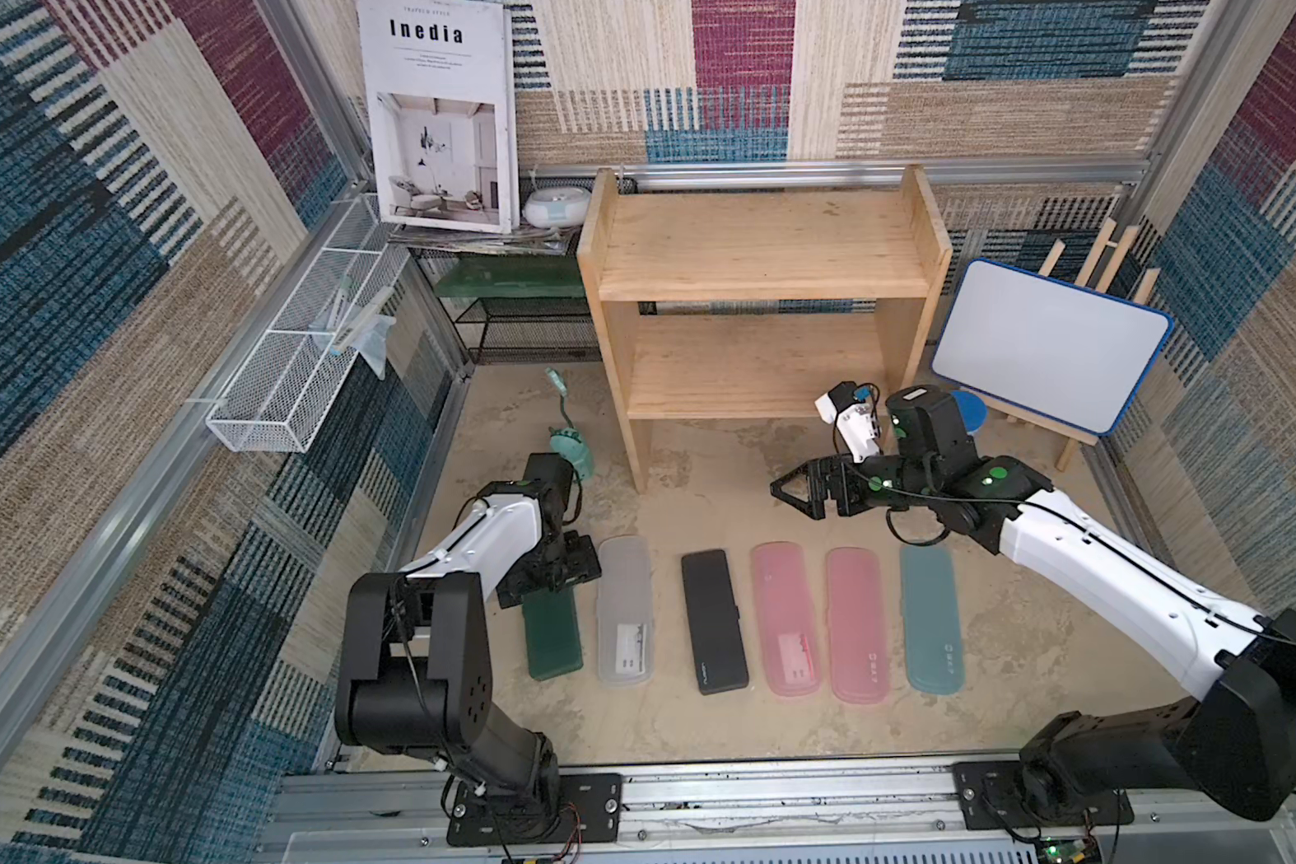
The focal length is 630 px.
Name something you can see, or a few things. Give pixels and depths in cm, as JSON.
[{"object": "clear white pencil case", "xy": [625, 615], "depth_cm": 89.4}, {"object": "plain pink pencil case", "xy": [855, 605], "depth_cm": 91.0}, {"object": "black pencil case", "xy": [717, 637], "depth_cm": 86.4}, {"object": "wooden shelf unit", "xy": [705, 304], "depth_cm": 119.1}, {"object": "black wire rack green top", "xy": [501, 305], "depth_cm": 116.5}, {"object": "white wire mesh basket", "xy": [278, 402], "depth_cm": 71.5}]
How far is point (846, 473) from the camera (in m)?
0.68
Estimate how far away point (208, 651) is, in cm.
67.4
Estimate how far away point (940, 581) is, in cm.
93.5
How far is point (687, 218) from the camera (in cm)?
78.7
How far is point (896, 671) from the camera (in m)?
0.85
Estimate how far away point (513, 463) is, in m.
1.08
